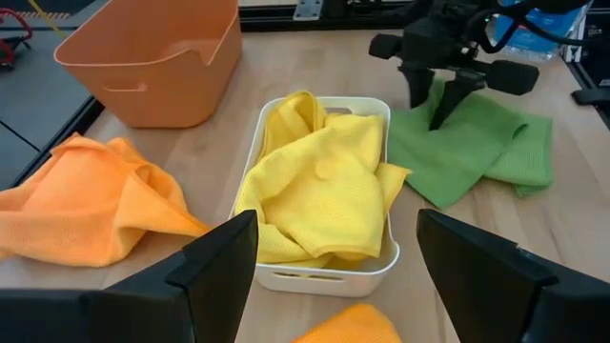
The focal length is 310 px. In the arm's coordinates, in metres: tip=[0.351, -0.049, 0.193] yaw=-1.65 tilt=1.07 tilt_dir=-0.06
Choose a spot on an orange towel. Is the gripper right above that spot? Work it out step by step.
Orange towel: at (360, 325)
Where the gripper would land: below the image
Offset right in the image ≈ 0.022 m
Offset up in the image ≈ 0.014 m
Image right, in the arm's axes = (cos(yaw), sin(yaw)) = (cos(-1.65), sin(-1.65)) = (-0.079, -0.997)
Image up, in the arm's axes = (-sin(yaw), cos(yaw)) = (0.997, -0.079)
Move = offset right × image right + offset up × image up = 0.022 × (-0.079, -0.997) + 0.014 × (0.997, -0.079) = (0.012, -0.023) m
Goal = tip + move = (0.351, -0.049) + (0.012, -0.023) = (0.363, -0.072) m
Distance to move = √(0.012² + (-0.023)²) = 0.026 m
Lined up (within 0.02 m)? 0.026 ≥ 0.02, so no
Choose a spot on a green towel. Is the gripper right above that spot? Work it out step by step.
Green towel: at (490, 143)
Where the gripper would land: below the image
Offset right in the image ≈ 0.197 m
Offset up in the image ≈ 0.208 m
Image right, in the arm's axes = (cos(yaw), sin(yaw)) = (cos(-1.65), sin(-1.65)) = (-0.079, -0.997)
Image up, in the arm's axes = (-sin(yaw), cos(yaw)) = (0.997, -0.079)
Move = offset right × image right + offset up × image up = 0.197 × (-0.079, -0.997) + 0.208 × (0.997, -0.079) = (0.192, -0.213) m
Goal = tip + move = (0.351, -0.049) + (0.192, -0.213) = (0.543, -0.262) m
Distance to move = √(0.192² + (-0.213)²) = 0.287 m
Lined up (within 0.02 m)? 0.287 ≥ 0.02, so no
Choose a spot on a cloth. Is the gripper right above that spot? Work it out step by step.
Cloth: at (98, 196)
Where the gripper would land: below the image
Offset right in the image ≈ -0.260 m
Offset up in the image ≈ 0.157 m
Image right, in the arm's axes = (cos(yaw), sin(yaw)) = (cos(-1.65), sin(-1.65)) = (-0.079, -0.997)
Image up, in the arm's axes = (-sin(yaw), cos(yaw)) = (0.997, -0.079)
Move = offset right × image right + offset up × image up = -0.260 × (-0.079, -0.997) + 0.157 × (0.997, -0.079) = (0.177, 0.247) m
Goal = tip + move = (0.351, -0.049) + (0.177, 0.247) = (0.528, 0.198) m
Distance to move = √(0.177² + 0.247²) = 0.304 m
Lined up (within 0.02 m)? 0.304 ≥ 0.02, so no
